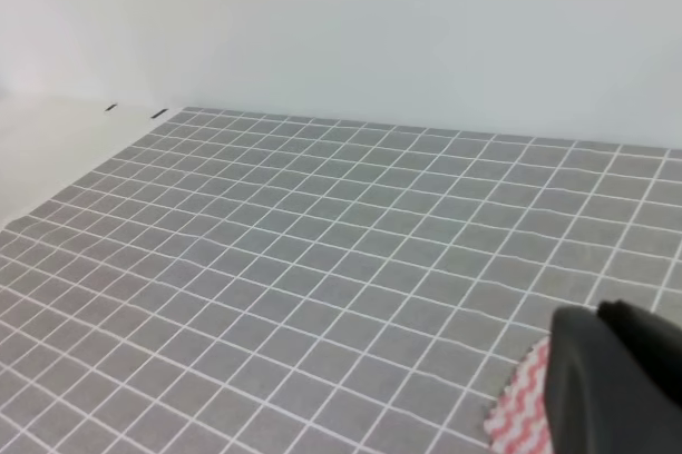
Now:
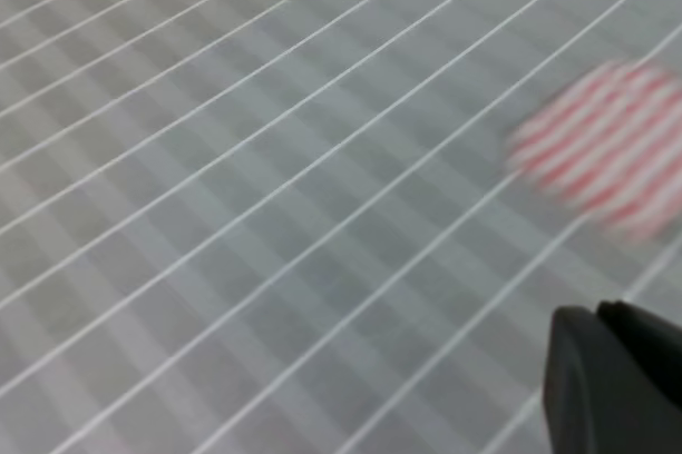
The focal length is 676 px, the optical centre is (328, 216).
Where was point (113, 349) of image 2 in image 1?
out of view
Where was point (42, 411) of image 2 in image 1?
out of view
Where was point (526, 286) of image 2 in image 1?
out of view
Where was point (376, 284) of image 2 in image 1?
out of view
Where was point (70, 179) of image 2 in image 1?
out of view
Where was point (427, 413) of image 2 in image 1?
out of view
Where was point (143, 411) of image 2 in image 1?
out of view
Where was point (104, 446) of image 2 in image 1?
out of view
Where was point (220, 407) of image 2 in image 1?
out of view
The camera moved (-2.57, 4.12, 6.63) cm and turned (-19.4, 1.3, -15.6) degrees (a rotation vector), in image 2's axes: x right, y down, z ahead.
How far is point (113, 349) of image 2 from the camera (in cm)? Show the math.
Same point in image 1: out of view, so can't triangulate
Depth by eye ≈ 30.3 cm
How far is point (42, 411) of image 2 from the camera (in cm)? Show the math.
Same point in image 1: out of view, so can't triangulate
Depth by eye ≈ 28.6 cm
